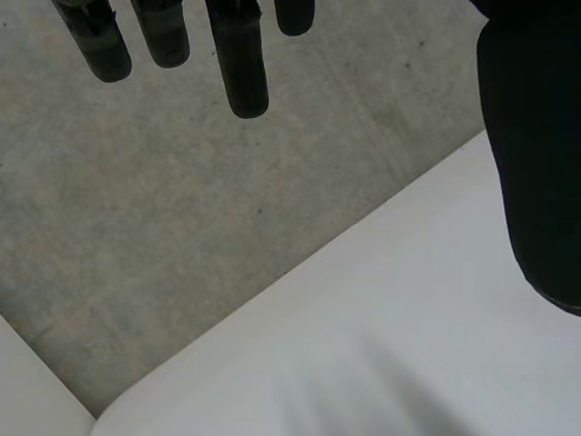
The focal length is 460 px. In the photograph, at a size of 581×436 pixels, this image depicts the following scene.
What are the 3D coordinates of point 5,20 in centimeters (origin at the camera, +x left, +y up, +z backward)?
(36.1, 25.0, -59.3)

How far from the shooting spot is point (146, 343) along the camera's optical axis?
676 millimetres

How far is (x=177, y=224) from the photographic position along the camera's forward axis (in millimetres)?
661

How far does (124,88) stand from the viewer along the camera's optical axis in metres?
0.63

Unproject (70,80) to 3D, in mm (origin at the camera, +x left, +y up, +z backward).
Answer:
(289, 181, -614)

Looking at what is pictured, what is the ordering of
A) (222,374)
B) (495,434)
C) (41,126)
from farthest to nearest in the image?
1. (41,126)
2. (222,374)
3. (495,434)

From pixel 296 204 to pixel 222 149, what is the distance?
134 millimetres

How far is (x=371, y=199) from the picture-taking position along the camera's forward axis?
27.64 inches

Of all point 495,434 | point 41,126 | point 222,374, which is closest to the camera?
point 495,434

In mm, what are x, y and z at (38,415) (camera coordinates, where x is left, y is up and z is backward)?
(296, -232, -558)

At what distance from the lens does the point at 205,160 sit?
2.151 feet

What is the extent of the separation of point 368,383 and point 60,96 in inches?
20.99

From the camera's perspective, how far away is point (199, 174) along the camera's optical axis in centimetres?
65.7

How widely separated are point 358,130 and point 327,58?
11.4 cm

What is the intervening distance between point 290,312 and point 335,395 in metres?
0.20

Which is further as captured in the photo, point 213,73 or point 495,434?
point 213,73

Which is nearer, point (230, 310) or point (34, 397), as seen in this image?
point (34, 397)

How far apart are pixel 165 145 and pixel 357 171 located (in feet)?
0.92

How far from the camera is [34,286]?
64.2 centimetres

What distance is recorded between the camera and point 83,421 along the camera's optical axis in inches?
24.71

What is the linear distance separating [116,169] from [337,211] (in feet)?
1.05

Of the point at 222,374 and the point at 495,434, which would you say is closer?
the point at 495,434

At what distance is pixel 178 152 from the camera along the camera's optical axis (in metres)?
0.65
